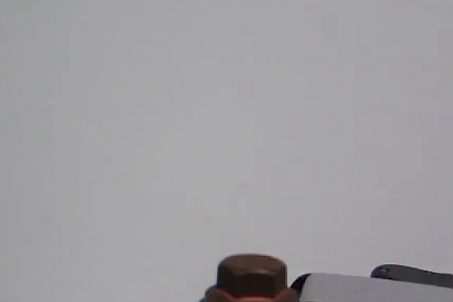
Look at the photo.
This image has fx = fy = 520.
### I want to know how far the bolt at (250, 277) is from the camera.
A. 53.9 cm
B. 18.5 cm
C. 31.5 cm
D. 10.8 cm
D

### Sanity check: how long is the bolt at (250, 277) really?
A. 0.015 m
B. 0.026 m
A

